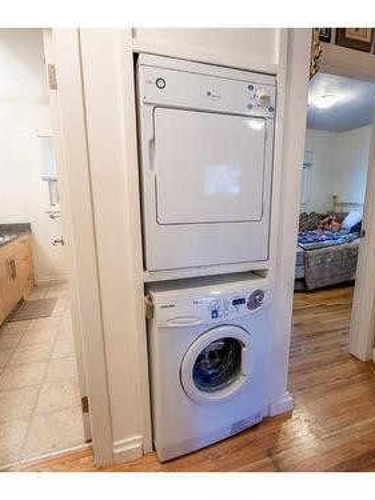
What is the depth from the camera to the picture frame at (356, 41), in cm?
165.2
